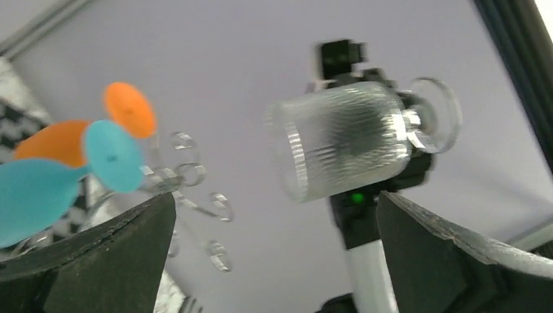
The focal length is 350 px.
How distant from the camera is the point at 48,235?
0.62 meters

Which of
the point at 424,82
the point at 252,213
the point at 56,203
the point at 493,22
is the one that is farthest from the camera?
the point at 493,22

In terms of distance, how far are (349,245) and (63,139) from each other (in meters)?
0.39

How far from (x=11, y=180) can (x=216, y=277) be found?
2.184ft

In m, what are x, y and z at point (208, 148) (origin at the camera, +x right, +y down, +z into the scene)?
(-0.163, -0.019, 0.858)

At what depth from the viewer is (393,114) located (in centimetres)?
21.4

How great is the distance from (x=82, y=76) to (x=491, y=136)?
959mm

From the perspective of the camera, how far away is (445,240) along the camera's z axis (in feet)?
0.29

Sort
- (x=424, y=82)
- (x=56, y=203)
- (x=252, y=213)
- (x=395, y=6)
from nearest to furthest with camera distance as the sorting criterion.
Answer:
1. (x=424, y=82)
2. (x=56, y=203)
3. (x=395, y=6)
4. (x=252, y=213)

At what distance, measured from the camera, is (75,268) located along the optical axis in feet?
0.25

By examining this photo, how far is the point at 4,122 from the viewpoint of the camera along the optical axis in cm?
66.7

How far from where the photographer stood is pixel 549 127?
104.35 inches

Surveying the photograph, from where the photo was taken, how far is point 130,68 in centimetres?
82.0

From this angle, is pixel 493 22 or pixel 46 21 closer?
pixel 46 21

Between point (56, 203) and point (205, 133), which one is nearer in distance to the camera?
point (56, 203)

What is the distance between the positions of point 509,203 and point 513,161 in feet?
0.34

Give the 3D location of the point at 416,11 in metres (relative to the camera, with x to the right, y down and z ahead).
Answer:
(0.309, -0.320, 0.767)

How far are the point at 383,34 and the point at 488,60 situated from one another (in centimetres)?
24.1

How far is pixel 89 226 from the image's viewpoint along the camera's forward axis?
0.73m

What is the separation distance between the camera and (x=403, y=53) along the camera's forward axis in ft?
2.59

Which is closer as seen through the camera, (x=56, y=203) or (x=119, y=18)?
(x=56, y=203)

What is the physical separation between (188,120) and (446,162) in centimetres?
61.4

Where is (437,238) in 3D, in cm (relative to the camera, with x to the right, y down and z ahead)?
(4.2, 2.2, 9.2)
